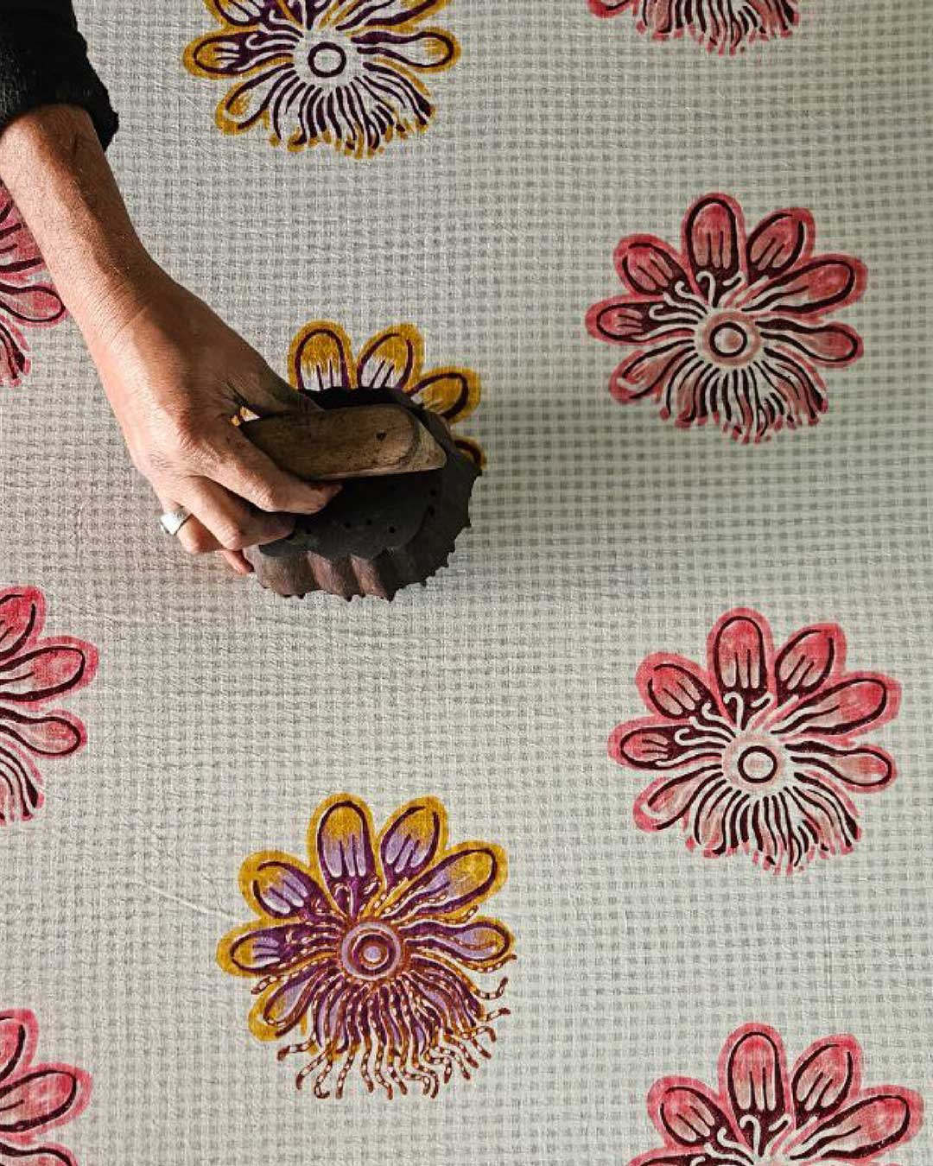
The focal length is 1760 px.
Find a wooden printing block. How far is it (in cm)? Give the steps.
Pixel: (376, 522)
Endpoints: (280, 593), (460, 452)
Apparent size = sqrt((460 - 280)**2 + (593 - 452)**2) = 229 px
Actual size ~ 13.4 cm
Depth = focal length * actual size / apparent size = 1760 * 13.4 / 229 = 103.0 cm
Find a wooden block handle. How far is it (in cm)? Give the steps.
Pixel: (347, 442)
Endpoints: (243, 430), (446, 453)
Apparent size = sqrt((446 - 243)**2 + (453 - 430)**2) = 204 px
Actual size ~ 11.2 cm
Depth = focal length * actual size / apparent size = 1760 * 11.2 / 204 = 96.6 cm
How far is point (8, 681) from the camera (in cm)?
111.4
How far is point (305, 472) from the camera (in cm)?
96.6
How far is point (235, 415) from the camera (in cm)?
97.1
